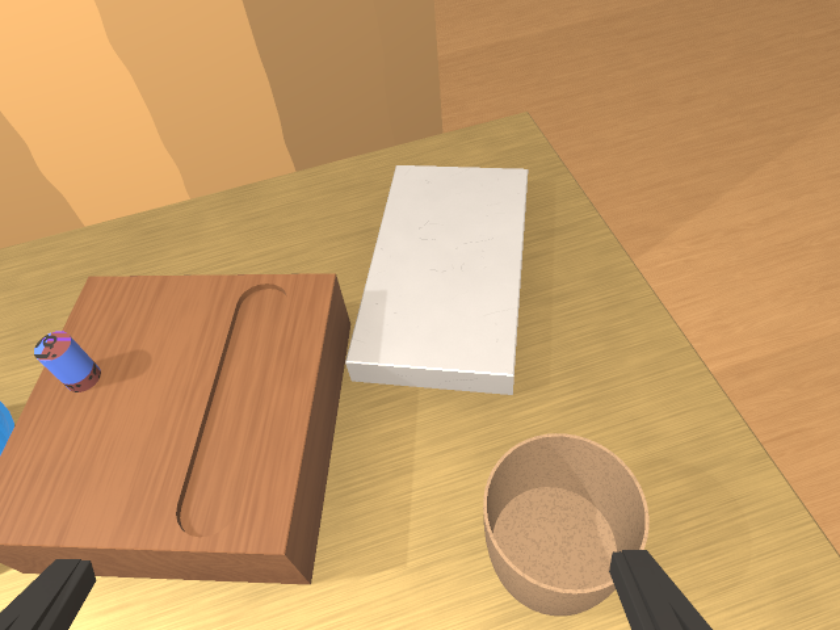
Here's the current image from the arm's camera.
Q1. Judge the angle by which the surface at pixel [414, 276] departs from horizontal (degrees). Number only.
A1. 0

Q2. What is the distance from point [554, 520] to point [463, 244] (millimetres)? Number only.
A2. 176

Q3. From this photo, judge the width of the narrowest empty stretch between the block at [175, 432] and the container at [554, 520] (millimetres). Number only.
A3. 83

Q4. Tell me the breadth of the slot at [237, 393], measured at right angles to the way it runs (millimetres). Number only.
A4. 29

